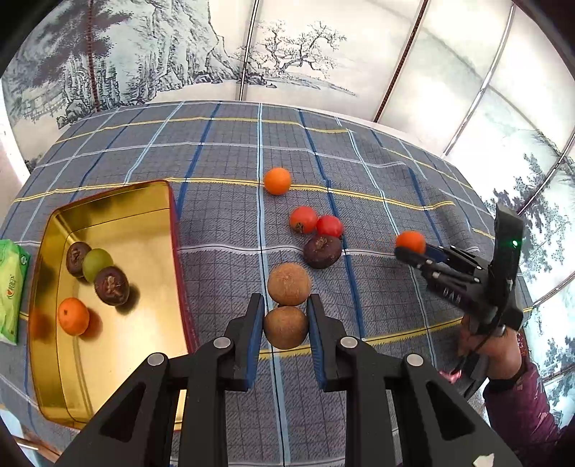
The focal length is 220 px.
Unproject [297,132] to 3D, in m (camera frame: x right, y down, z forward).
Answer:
(0.023, -0.232, 0.417)

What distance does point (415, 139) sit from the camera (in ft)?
2.089

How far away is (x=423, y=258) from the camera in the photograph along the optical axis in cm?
20.5

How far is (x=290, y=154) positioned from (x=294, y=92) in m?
0.402

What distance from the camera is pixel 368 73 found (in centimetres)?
53.4

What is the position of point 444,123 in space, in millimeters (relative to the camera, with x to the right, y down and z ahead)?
(705, -539, 690)

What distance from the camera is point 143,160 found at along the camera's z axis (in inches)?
11.51

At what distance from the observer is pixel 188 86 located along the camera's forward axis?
49.5 cm

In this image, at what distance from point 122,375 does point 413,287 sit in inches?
13.71

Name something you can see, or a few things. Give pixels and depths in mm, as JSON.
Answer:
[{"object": "gold tin", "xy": [107, 200], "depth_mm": 190}, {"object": "orange", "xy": [276, 180], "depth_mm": 275}, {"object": "dark fruit", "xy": [322, 251], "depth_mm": 228}, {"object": "brown fruit", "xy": [285, 327], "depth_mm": 99}]

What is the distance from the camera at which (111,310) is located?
0.541 ft

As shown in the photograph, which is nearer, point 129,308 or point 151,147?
point 129,308

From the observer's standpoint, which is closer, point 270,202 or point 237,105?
point 270,202

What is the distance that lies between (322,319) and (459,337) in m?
0.232

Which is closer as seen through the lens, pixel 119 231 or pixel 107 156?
pixel 119 231

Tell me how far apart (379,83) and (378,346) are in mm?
786

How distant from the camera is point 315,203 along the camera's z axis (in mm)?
302

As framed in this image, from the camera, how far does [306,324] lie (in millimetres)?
104
